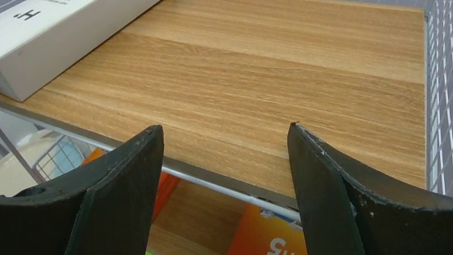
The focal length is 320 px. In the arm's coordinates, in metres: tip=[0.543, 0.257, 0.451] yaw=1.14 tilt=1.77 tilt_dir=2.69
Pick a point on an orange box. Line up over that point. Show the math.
Orange box: at (267, 253)
Going straight down, the gripper lands at: (228, 151)
Offset right in the image: about 0.015 m
Offset up in the image: about 0.012 m (measured in the arm's xy plane; from this camera angle, the point appears below the landing spot)
Image right, in the arm's axes = (cos(yaw), sin(yaw)) = (cos(1.14), sin(1.14)) = (0.418, 0.909)
Image up, in the arm's axes = (-sin(yaw), cos(yaw)) = (-0.909, 0.418)
Move = offset right * image right + offset up * image up = 0.015 * (0.418, 0.909) + 0.012 * (-0.909, 0.418) = (-0.005, 0.019) m
Goal = tip + move = (0.543, 0.257) + (-0.005, 0.019) = (0.538, 0.276) m
Distance to move = sqrt((-0.005)^2 + 0.019^2) = 0.01965 m
Lined up before moving (within 0.02 m)? 0.01965 < 0.02, so yes
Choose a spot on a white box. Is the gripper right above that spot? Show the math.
White box: at (28, 43)
Going straight down, the gripper lands at: (228, 151)
Offset right in the image: about -0.121 m
Offset up in the image: about 0.067 m
Image right, in the arm's axes = (cos(yaw), sin(yaw)) = (cos(1.14), sin(1.14)) = (0.418, 0.909)
Image up, in the arm's axes = (-sin(yaw), cos(yaw)) = (-0.909, 0.418)
Move = offset right * image right + offset up * image up = -0.121 * (0.418, 0.909) + 0.067 * (-0.909, 0.418) = (-0.111, -0.082) m
Goal = tip + move = (0.543, 0.257) + (-0.111, -0.082) = (0.432, 0.175) m
Distance to move = sqrt((-0.111)^2 + (-0.082)^2) = 0.138 m
Lined up (within 0.02 m)? 0.138 >= 0.02, so no
